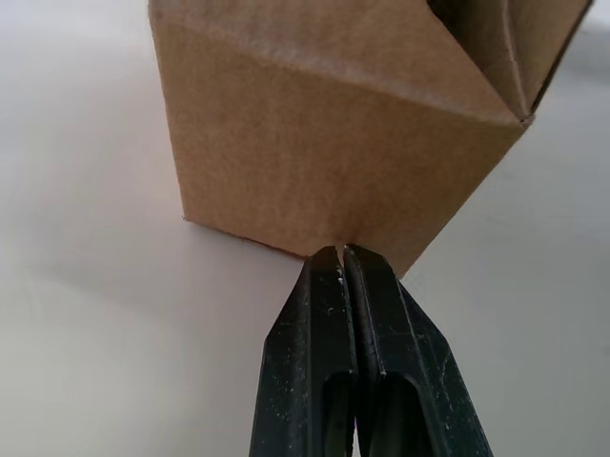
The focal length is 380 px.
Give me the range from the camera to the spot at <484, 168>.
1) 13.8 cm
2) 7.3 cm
2
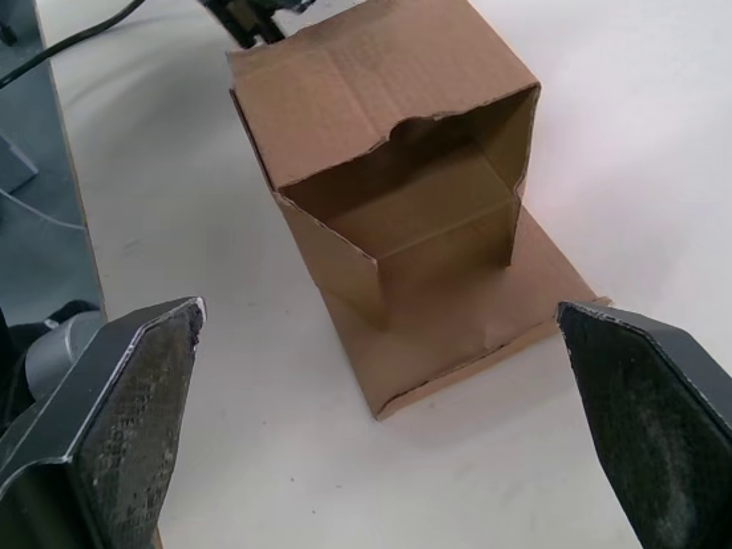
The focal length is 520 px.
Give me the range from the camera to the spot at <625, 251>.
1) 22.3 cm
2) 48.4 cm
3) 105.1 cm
1
